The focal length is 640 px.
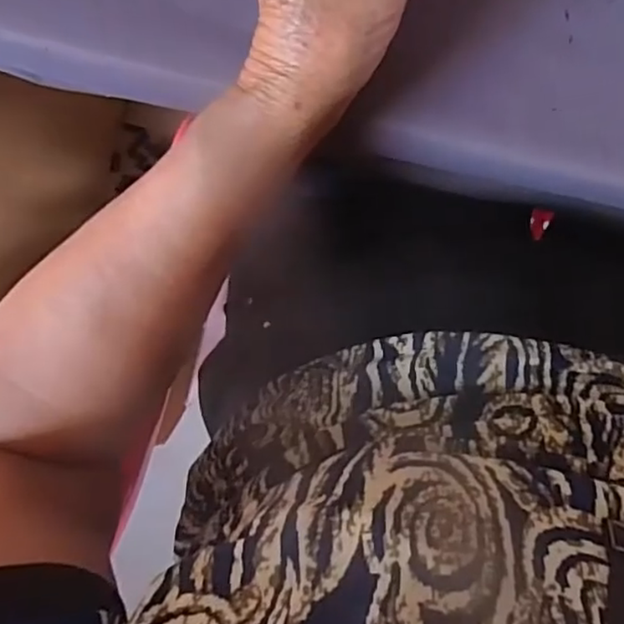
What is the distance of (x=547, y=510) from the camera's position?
0.660ft

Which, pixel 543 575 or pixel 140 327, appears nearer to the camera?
pixel 543 575

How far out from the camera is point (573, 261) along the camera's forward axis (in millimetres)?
406

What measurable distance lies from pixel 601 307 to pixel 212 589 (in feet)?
1.01

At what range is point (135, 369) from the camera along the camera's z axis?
278 millimetres

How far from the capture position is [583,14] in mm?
252

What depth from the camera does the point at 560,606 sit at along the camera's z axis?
0.568 ft

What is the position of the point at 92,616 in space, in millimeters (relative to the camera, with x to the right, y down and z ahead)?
(-68, 94, 216)

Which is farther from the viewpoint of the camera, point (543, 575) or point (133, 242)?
point (133, 242)

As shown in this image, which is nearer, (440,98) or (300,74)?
(300,74)

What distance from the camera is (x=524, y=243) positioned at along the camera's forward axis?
41.7 cm

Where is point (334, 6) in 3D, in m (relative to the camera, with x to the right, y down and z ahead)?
(0.008, -0.102, 0.203)

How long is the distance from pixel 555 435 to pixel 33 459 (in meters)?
0.21

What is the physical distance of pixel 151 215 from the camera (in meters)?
0.25

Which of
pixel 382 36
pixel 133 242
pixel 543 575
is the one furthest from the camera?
pixel 133 242

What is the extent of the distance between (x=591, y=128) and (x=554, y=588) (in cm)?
18.5

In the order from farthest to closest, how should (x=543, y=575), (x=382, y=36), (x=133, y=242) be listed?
(x=133, y=242) → (x=382, y=36) → (x=543, y=575)

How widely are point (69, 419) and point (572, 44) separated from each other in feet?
0.87

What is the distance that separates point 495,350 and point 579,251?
18.7 centimetres

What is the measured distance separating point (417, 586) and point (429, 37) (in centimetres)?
20.9

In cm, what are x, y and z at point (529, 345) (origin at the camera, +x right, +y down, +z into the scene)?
(9.0, 1.2, 25.6)

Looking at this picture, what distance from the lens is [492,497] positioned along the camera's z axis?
0.20 m

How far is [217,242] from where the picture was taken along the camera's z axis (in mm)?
258
